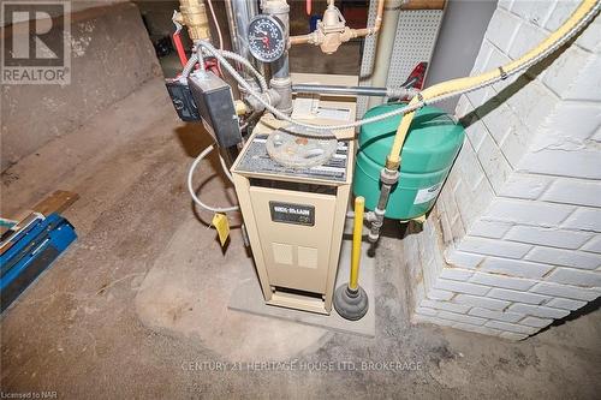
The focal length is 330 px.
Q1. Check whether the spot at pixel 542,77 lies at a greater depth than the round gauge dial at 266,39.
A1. No.

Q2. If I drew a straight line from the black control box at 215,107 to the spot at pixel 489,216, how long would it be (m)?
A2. 0.603 metres.

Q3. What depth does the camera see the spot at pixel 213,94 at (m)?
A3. 0.628 metres.

